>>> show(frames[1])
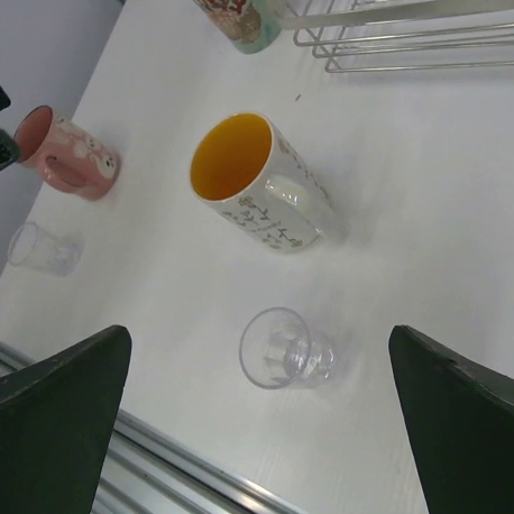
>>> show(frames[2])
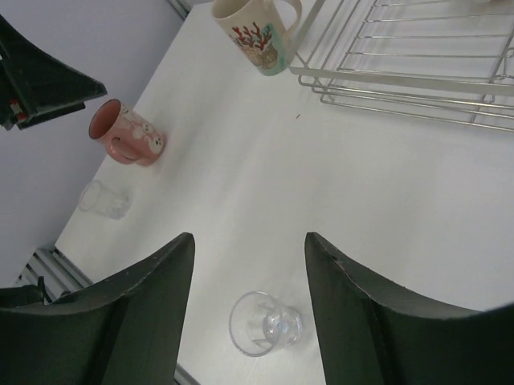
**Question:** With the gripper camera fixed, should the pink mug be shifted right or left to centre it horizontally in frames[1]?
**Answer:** right

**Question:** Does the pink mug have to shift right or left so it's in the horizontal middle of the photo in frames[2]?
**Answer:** right

